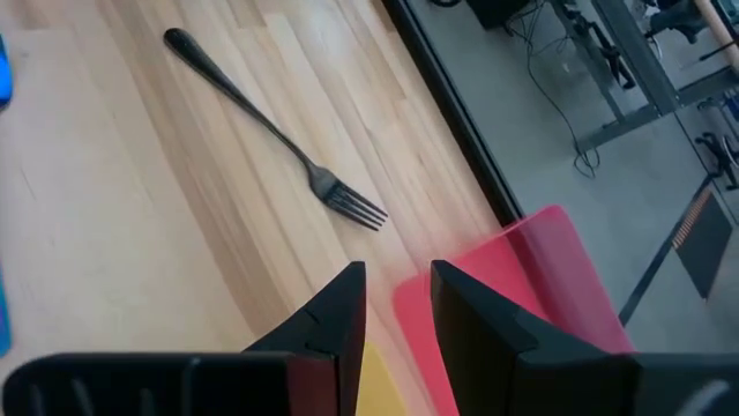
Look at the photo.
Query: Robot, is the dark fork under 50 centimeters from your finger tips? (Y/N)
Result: Y
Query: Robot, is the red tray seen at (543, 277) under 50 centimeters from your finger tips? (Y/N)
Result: Y
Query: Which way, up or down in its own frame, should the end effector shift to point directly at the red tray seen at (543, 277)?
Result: down
